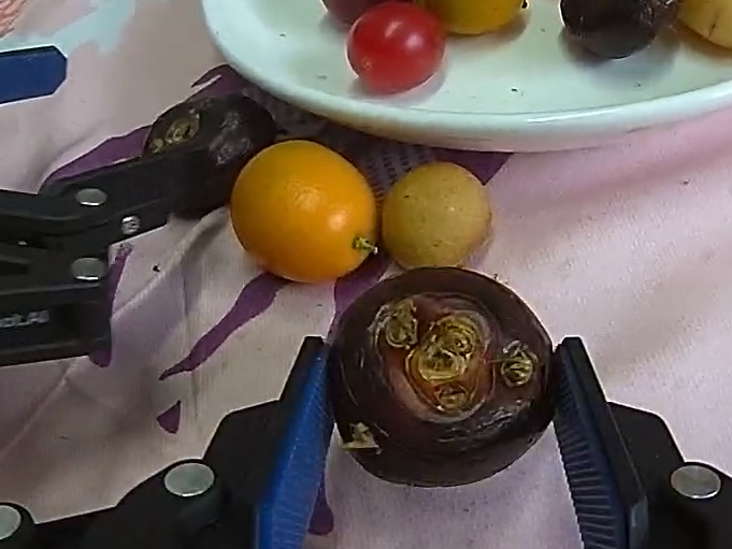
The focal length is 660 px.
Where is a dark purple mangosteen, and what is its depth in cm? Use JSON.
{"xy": [443, 378], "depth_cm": 10.6}
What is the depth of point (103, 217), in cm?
13.6
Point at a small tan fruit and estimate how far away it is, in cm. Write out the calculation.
Position in the image: (438, 215)
Opposite edges: (379, 216), (491, 212)
Apparent size = √((491 − 379)² + (216 − 212)²) = 112 px
Actual size ≈ 2.8 cm
Distance = focal length × actual size ÷ apparent size = 660 × 2.8 ÷ 112 = 16.5 cm
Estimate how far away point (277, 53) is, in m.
0.226
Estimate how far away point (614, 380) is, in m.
0.143
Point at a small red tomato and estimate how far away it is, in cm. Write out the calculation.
Position in the image: (397, 45)
Opposite edges: (354, 72), (437, 18)
Apparent size = √((437 − 354)² + (72 − 18)²) = 99 px
Actual size ≈ 3.0 cm
Distance = focal length × actual size ÷ apparent size = 660 × 3.0 ÷ 99 = 20.0 cm
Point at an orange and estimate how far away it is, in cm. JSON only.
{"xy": [305, 212], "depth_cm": 15.8}
